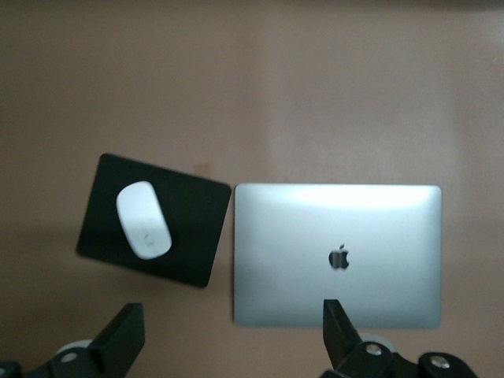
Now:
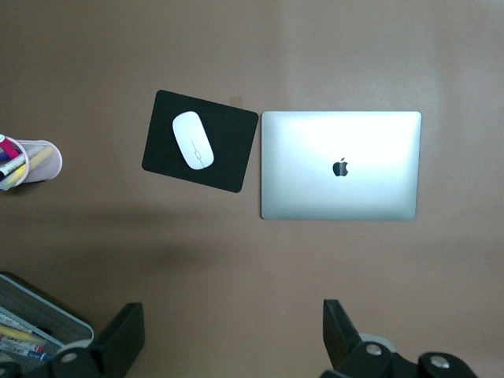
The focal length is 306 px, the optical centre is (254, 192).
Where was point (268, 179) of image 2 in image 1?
[243, 273]
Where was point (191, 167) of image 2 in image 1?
[141, 255]
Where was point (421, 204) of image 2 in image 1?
[447, 306]
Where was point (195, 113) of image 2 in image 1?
[149, 184]
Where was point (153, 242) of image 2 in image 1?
hidden
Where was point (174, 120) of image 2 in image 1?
[120, 193]
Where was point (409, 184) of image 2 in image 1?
[429, 280]
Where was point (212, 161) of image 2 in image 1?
[168, 248]
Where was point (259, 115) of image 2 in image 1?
[232, 188]
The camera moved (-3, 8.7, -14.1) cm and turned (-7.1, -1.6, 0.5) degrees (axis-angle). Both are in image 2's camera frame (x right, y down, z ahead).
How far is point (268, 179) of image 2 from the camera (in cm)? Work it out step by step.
Match in image 1: (243, 273)
Lens distortion: small
With the camera's turn undone = (243, 273) rotated by (7.1, 1.6, -0.5) degrees = (252, 234)
Disparity in y = 234 - 179 = 55 px
Pixels from centre = 234 - 192 = 42 px
Depth = (focal length · move down - pixels from centre · move ahead) / disparity = (306 · 8.7 - 42 · (-14.1)) / 55 = (2662.2 - (-592.2)) / 55 = 3254.4 / 55 = 59.2 cm
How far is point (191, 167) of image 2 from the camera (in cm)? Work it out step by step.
Match in image 1: (141, 255)
Lens distortion: small
With the camera's turn undone = (141, 255) rotated by (7.1, 1.6, -0.5) degrees = (153, 217)
Disparity in y = 217 - 167 = 50 px
Pixels from centre = 217 - 192 = 25 px
Depth = (focal length · move down - pixels from centre · move ahead) / disparity = (306 · 8.7 - 25 · (-14.1)) / 50 = (2662.2 - (-352.5)) / 50 = 3014.7 / 50 = 60.3 cm
